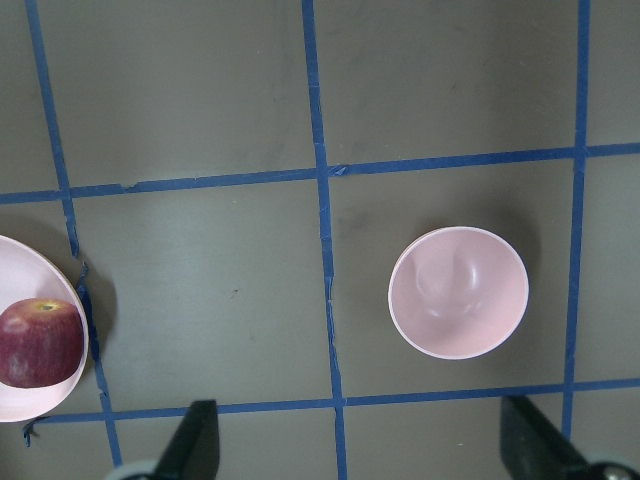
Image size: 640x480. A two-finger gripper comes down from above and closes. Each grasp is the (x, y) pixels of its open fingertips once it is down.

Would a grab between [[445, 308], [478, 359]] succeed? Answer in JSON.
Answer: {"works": true}

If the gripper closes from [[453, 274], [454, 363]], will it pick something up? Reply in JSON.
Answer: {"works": true}

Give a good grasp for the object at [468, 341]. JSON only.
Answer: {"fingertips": [[454, 280], [513, 236]]}

